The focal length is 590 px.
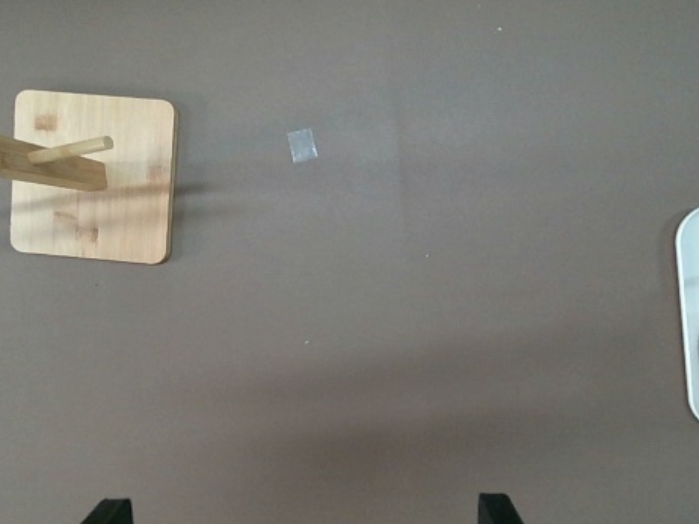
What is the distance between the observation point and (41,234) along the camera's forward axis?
22.96 inches

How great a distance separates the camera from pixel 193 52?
0.577 meters

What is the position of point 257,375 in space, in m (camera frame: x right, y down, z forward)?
(-0.093, 0.114, 0.583)

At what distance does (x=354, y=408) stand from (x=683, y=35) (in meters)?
0.472

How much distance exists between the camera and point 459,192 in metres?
0.568

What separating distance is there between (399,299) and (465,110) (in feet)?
0.629

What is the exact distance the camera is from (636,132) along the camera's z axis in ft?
1.831

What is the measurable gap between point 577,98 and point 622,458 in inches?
13.84

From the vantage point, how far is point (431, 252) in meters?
0.571

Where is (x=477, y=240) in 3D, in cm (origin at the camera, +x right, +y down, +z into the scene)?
(12.4, -2.0, 56.8)

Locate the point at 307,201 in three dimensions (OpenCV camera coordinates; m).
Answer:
(-0.041, -0.059, 0.576)

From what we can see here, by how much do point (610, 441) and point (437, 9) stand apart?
1.478 ft

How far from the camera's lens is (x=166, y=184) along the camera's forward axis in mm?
575

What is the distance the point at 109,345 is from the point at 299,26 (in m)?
0.368

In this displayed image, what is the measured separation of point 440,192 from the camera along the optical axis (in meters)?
0.569

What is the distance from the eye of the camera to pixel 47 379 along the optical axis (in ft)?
1.951

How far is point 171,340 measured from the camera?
0.587 meters

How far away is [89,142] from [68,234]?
187 mm
